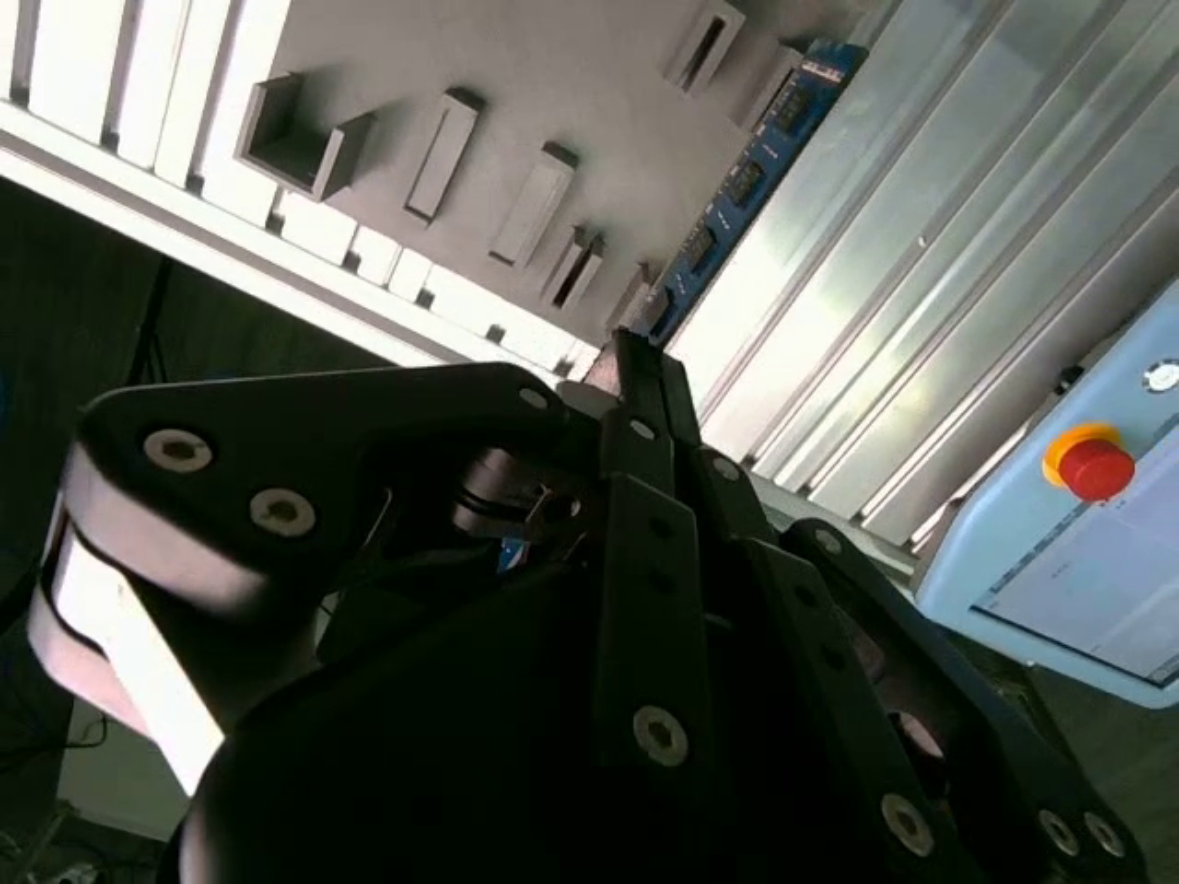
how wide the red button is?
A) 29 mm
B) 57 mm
A

